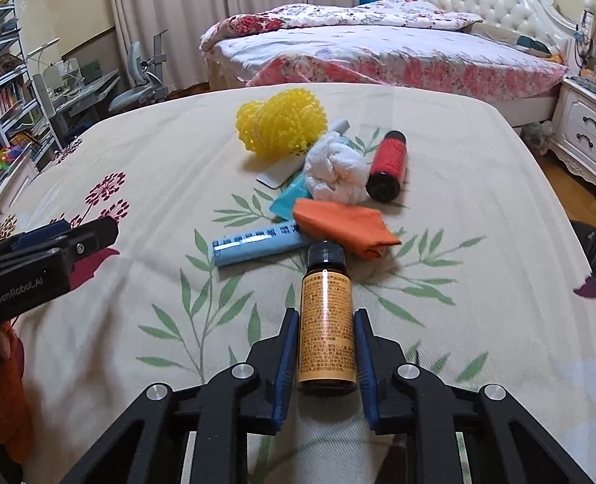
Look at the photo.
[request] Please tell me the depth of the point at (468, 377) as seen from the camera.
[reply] 0.099 meters
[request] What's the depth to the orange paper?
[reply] 0.146 meters
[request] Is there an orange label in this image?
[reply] yes
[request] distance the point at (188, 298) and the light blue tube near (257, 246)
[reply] 0.050 meters
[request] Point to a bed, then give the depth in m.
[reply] (396, 52), 0.613 meters
